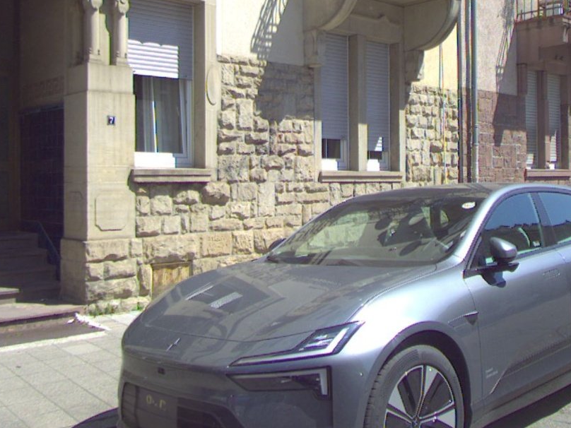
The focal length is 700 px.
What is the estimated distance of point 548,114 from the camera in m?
14.6

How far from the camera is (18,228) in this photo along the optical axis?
29.1 feet

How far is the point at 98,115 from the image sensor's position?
7737 mm

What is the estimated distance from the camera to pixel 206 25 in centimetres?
869

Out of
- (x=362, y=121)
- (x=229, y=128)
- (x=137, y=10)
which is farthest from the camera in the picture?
(x=362, y=121)

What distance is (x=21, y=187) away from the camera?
361 inches

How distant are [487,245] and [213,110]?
5.22 metres

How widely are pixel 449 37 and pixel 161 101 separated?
5.71 m

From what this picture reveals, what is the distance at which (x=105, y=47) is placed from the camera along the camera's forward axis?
7942 millimetres

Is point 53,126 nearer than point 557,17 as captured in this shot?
Yes

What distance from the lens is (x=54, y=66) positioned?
839cm

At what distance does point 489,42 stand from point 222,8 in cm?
627

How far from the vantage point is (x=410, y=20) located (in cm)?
1127

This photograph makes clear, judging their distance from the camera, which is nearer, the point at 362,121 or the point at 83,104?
the point at 83,104

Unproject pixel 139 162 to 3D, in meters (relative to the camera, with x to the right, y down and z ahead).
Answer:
(-1.77, -0.60, 8.47)

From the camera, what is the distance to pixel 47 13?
8.46 metres

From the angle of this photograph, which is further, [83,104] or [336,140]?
[336,140]

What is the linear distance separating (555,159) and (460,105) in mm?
4006

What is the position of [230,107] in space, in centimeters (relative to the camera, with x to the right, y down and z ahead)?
(-72, -133, 896)

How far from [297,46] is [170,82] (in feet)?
6.35

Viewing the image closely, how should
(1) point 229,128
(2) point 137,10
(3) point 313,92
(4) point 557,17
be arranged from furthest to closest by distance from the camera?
(4) point 557,17, (3) point 313,92, (1) point 229,128, (2) point 137,10

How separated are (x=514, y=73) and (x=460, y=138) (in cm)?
228

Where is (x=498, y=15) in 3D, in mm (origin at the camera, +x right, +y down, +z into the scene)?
(4058, -3649, 13238)
